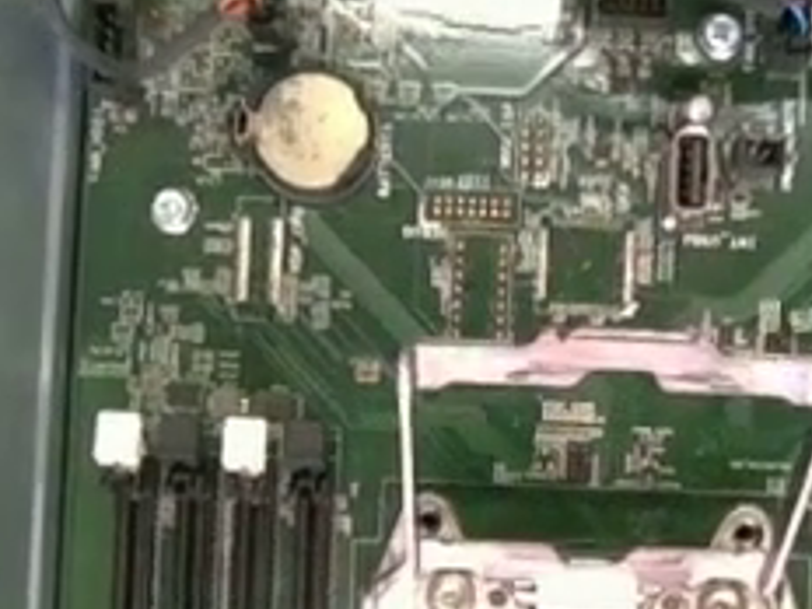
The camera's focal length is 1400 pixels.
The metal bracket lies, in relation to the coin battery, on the right side of it in the image.
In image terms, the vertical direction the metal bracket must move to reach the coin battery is up.
